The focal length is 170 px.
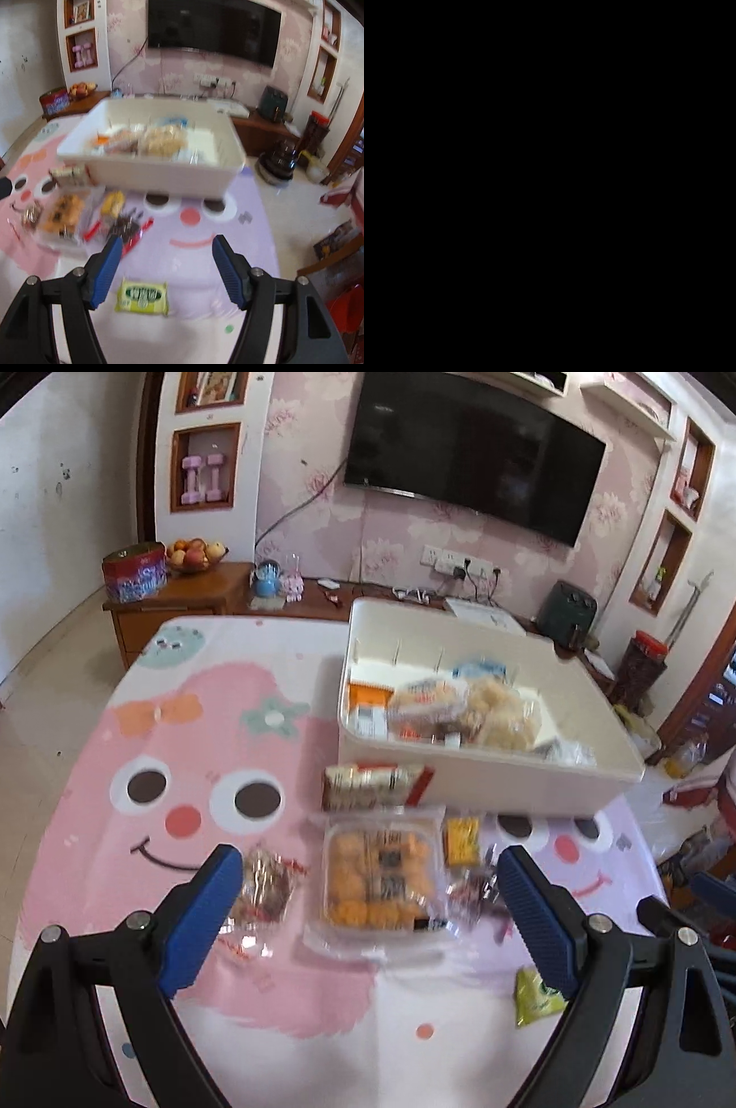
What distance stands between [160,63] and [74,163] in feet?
4.520

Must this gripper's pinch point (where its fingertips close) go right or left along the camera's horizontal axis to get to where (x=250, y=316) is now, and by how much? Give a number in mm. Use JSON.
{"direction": "right", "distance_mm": 37}

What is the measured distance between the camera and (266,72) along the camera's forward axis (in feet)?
3.948

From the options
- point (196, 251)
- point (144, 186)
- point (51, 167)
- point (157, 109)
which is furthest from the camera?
point (157, 109)

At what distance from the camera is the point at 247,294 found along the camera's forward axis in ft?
0.200

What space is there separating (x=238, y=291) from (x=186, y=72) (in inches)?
61.93

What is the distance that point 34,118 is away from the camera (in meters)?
1.650

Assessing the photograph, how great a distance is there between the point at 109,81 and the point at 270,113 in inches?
55.27

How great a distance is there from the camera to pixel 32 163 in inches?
13.10

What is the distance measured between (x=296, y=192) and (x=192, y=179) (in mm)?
1434

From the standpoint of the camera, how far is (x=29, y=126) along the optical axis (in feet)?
5.207

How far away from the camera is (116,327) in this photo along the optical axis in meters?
0.147

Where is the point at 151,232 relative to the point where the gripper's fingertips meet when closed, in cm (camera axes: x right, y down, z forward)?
(-3.5, 3.1, 12.2)

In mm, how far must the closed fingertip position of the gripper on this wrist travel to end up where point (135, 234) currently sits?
117

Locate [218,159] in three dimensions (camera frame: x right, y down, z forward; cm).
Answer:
(8.0, -4.9, 37.2)

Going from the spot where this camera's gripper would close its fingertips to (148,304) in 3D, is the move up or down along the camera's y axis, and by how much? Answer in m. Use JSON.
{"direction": "down", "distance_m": 0.100}

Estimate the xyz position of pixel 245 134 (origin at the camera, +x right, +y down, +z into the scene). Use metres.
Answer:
(0.519, -0.390, 1.299)

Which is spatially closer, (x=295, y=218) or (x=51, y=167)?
(x=51, y=167)

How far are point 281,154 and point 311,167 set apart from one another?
0.575 meters

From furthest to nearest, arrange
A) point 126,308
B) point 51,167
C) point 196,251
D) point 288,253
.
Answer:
1. point 288,253
2. point 51,167
3. point 196,251
4. point 126,308

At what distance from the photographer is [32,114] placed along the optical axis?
1.604 meters

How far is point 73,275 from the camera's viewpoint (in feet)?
0.202

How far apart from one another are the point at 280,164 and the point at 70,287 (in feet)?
4.604

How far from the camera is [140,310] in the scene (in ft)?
0.516

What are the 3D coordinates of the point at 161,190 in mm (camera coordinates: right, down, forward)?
(-33, 14, 284)

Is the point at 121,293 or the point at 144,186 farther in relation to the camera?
the point at 144,186
